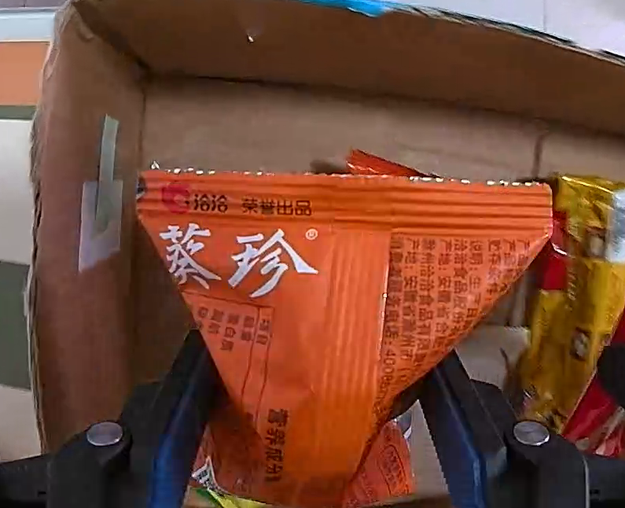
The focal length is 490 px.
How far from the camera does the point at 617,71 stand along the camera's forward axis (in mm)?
126

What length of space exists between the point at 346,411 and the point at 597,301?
7.14 inches

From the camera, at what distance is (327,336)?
0.303ft

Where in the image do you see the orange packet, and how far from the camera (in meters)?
[310, 301], 0.093 meters

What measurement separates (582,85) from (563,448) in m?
0.138

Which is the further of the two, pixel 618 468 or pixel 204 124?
pixel 204 124

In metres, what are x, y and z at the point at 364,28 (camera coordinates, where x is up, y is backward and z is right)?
(0.062, -0.124, 0.015)

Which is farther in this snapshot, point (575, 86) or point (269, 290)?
point (575, 86)

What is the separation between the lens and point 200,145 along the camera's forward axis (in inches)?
8.28

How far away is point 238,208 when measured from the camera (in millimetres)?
97

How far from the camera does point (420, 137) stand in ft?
0.734

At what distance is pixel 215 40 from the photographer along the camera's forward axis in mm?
142

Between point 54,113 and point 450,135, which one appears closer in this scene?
point 54,113

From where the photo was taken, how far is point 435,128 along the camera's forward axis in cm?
22.3

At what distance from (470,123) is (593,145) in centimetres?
8.2

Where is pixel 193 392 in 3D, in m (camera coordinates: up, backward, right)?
(-0.028, -0.091, -0.023)

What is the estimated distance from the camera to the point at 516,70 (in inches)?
5.80

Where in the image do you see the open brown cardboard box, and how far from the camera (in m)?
[468,57], 0.141 m

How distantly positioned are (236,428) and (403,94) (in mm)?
166
